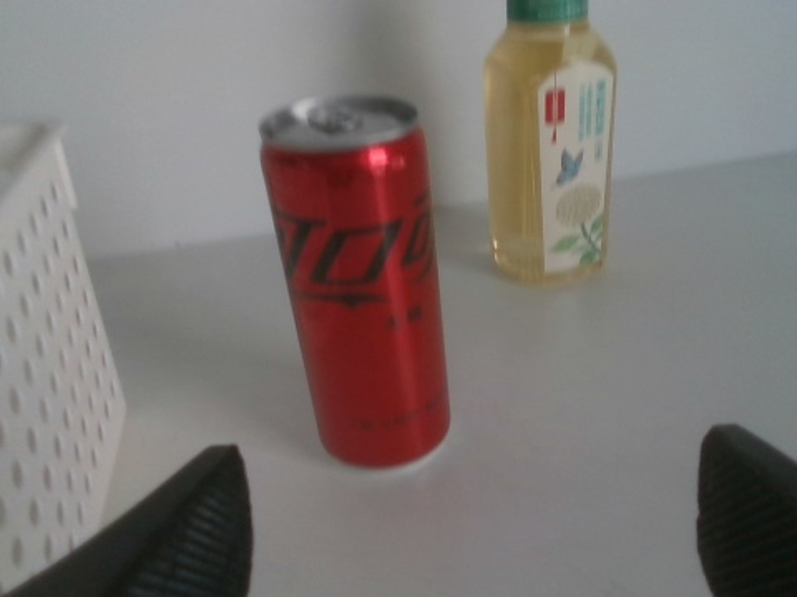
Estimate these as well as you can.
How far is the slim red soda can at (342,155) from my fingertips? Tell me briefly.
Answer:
approx 13.5 cm
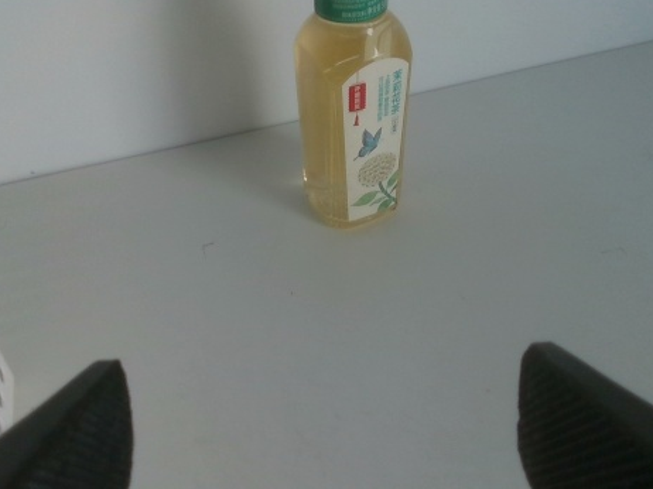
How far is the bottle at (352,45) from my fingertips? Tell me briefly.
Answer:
approx 26.4 cm
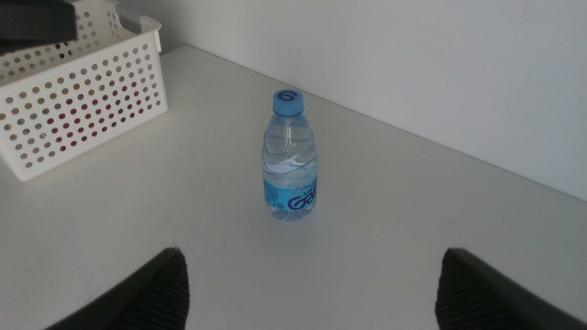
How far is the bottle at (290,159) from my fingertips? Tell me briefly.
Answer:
approx 32.4 cm
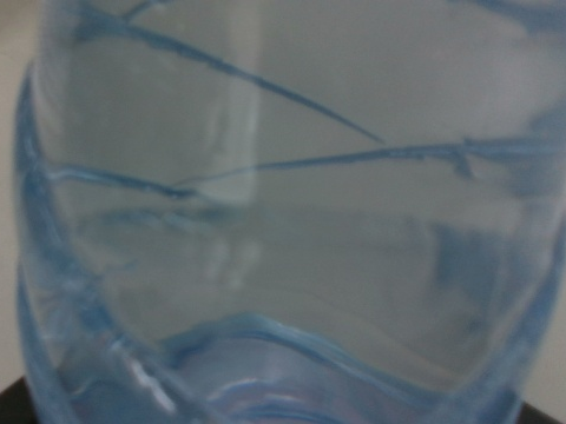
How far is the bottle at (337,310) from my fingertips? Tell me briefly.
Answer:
approx 8.4 cm
